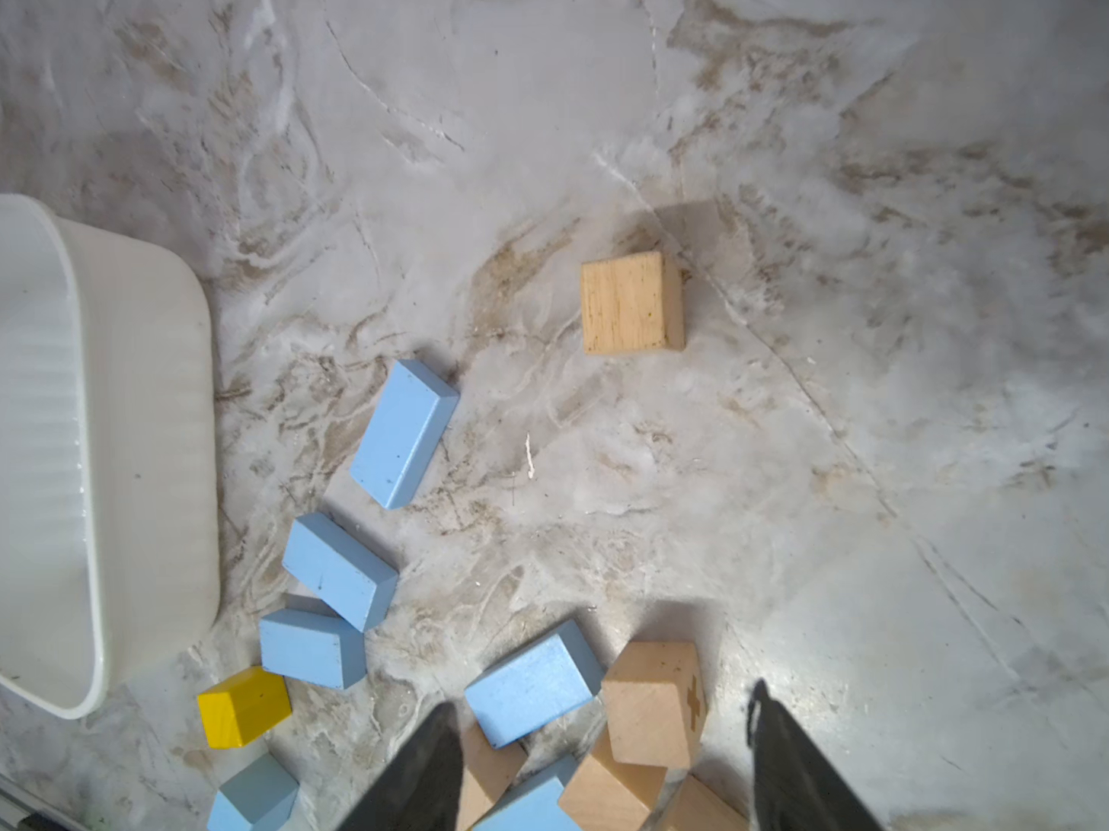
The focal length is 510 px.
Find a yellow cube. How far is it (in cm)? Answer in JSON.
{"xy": [246, 705], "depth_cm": 28.2}
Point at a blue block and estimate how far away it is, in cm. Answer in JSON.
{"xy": [418, 400], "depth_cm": 22.8}
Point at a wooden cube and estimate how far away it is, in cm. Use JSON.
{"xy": [631, 286], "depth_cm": 17.1}
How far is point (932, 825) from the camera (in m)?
0.180
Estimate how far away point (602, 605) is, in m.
0.220
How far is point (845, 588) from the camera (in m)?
0.183
